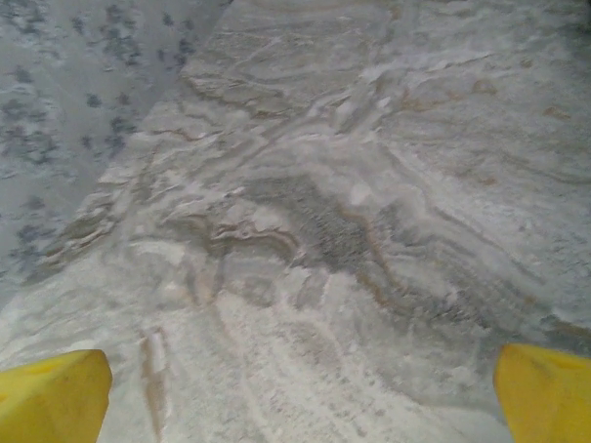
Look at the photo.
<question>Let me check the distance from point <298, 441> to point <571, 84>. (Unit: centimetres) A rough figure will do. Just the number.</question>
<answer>24</answer>
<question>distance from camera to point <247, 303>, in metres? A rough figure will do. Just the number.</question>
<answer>0.18</answer>
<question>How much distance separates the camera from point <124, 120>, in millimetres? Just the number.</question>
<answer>310</answer>
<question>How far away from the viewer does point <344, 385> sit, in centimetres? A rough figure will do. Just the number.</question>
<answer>15</answer>
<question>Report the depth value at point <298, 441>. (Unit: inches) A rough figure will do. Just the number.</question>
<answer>6</answer>
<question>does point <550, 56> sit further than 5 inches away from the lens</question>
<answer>Yes.</answer>
